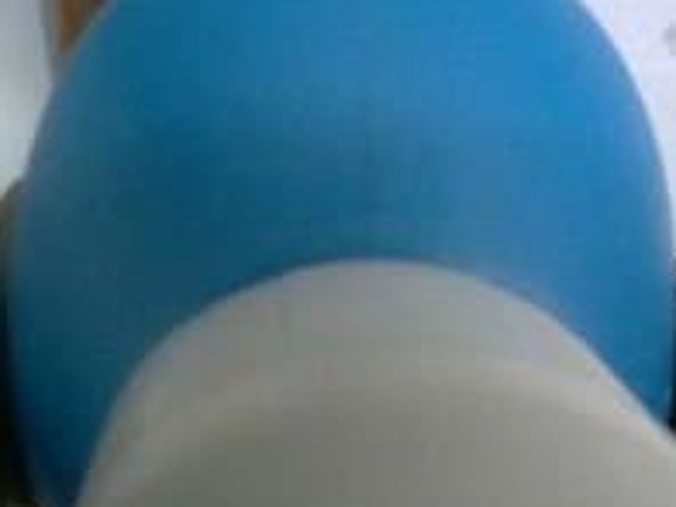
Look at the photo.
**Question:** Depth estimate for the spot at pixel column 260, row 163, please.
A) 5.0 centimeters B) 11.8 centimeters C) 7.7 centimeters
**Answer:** C

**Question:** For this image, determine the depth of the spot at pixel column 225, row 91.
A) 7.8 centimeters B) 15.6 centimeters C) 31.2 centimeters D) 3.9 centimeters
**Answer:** A

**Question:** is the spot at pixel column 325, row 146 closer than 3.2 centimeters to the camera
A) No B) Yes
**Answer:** A

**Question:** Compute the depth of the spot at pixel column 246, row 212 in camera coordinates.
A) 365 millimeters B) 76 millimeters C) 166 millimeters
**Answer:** B

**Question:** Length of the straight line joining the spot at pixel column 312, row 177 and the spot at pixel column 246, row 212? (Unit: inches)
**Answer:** 0.3 inches.

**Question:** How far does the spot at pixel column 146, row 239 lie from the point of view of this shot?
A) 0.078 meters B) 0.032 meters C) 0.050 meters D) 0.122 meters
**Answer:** A

